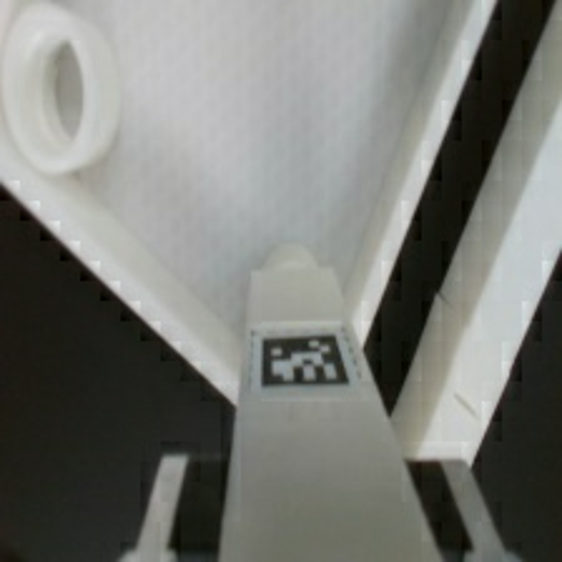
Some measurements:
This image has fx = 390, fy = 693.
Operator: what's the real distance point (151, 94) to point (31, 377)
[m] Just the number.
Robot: 0.095
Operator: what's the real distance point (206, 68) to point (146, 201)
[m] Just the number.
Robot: 0.042
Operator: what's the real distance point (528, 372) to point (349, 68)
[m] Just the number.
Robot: 0.116
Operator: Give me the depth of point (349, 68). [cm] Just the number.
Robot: 16.6
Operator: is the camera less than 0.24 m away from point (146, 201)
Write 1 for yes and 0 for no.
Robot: 1
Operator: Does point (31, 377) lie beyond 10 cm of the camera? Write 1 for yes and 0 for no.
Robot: 1
